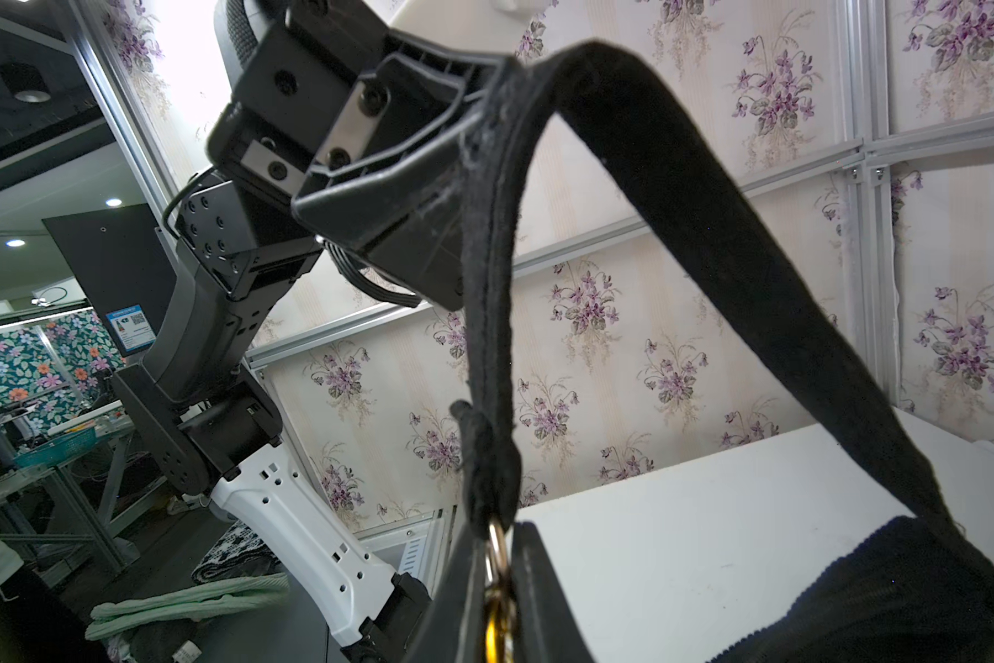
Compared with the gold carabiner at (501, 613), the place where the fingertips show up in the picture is higher.
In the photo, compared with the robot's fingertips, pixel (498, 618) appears lower.
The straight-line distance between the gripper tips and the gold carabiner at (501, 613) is 2.2 centimetres.
